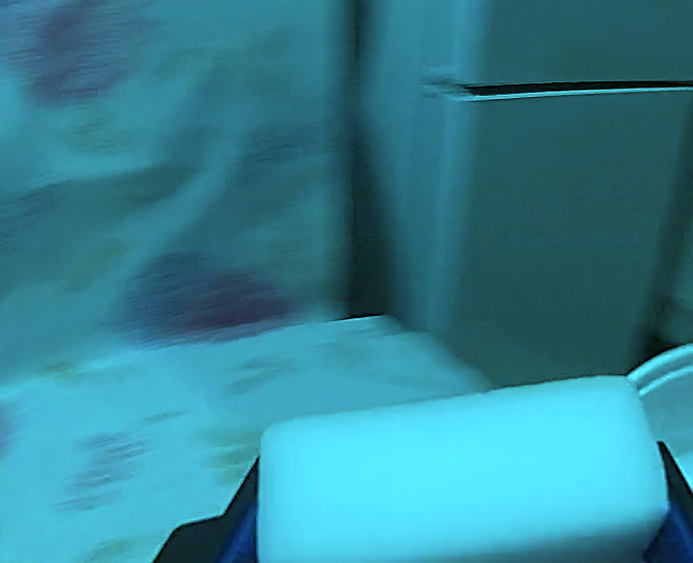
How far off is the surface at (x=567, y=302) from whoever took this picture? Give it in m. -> 0.800 metres
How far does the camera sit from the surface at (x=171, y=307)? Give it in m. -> 0.489 metres
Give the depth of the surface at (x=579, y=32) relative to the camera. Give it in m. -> 0.601 metres
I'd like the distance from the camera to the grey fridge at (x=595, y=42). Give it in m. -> 0.622 metres
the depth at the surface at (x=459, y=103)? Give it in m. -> 0.564 metres
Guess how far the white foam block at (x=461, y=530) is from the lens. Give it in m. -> 0.089 metres
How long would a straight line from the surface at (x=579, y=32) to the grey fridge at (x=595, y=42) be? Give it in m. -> 0.034 metres
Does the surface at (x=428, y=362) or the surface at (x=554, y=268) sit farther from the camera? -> the surface at (x=554, y=268)
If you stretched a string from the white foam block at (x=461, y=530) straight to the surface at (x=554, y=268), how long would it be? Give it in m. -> 0.702 metres
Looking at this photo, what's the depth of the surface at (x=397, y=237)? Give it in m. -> 0.691 metres
